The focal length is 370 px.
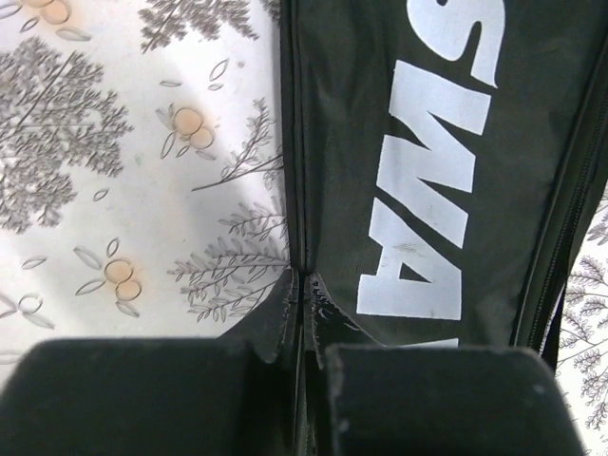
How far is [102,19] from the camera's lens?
124mm

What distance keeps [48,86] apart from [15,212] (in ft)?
0.14

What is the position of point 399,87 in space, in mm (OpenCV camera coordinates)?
(38, -58, 149)

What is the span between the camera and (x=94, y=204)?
0.431 feet

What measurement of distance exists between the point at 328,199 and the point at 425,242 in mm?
49

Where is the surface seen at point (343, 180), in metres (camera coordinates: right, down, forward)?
(0.015, -0.020, 0.148)

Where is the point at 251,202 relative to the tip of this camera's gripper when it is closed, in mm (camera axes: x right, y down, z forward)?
(-19, -31, -4)

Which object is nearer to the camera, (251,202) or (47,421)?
(47,421)

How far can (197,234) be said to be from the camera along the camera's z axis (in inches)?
5.59

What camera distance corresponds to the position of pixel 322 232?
0.486 feet

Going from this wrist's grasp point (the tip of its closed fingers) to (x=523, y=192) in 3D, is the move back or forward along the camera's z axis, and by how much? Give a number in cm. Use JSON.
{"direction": "forward", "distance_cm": 2.1}

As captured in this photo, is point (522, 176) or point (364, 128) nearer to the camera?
point (364, 128)

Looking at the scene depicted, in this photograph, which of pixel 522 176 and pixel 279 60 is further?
pixel 522 176

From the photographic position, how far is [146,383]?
0.03m

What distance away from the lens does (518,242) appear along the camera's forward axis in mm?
172

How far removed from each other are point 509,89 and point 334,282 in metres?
0.12

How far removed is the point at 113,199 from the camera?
0.13m

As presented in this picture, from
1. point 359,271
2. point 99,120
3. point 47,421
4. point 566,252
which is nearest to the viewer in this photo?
point 47,421

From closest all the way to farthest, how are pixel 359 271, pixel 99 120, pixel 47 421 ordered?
pixel 47 421 → pixel 99 120 → pixel 359 271

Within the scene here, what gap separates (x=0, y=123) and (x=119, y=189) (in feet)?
0.14

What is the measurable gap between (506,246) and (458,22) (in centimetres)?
10.0

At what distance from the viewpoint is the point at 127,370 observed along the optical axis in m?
0.03

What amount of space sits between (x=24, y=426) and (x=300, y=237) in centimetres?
12.1

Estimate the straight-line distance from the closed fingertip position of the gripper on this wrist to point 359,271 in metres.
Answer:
0.03

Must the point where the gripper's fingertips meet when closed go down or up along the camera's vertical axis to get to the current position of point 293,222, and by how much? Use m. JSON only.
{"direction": "up", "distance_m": 0.023}

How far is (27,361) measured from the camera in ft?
0.11

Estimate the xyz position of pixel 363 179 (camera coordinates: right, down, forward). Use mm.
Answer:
(24, -21, 151)
